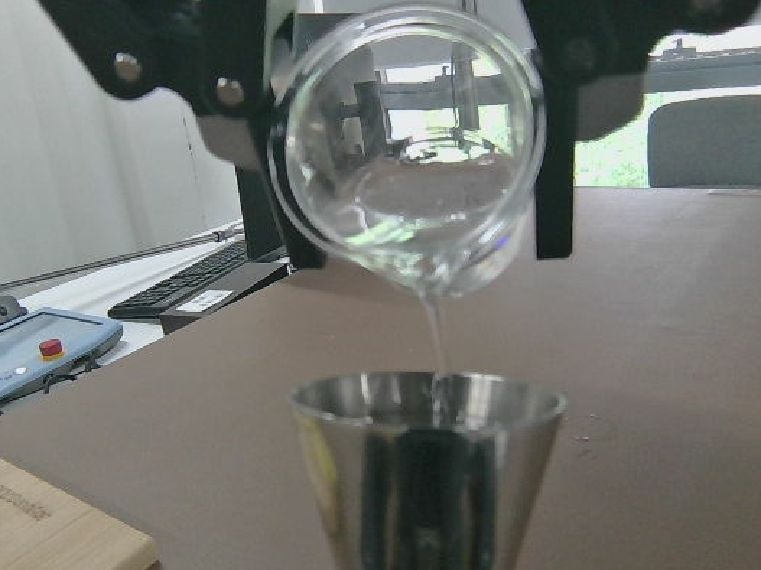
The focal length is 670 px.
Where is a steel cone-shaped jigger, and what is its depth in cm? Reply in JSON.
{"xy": [425, 485], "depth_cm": 10.5}
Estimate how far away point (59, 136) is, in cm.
263.4
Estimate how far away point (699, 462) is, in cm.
44.4
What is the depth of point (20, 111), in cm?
255.6
